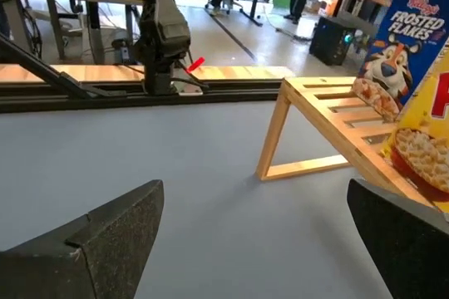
Which way is the yellow box at pixel <444, 146>, left or right of the gripper jaws?

right

Along the line the hand is pointing, how far ahead of the fingertips does the yellow box at pixel <444, 146> lie?

77 mm

